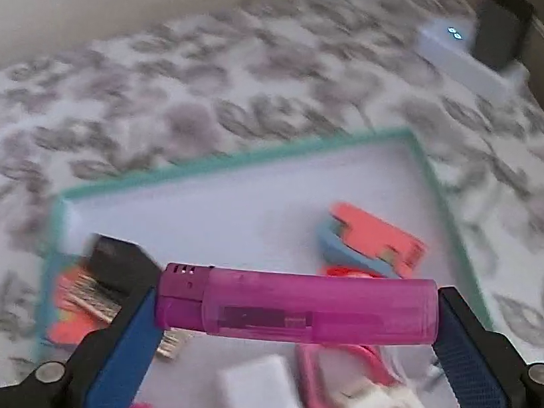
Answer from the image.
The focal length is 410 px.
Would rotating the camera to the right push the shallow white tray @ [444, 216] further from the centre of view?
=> no
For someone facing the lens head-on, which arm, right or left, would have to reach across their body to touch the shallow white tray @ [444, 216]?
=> right
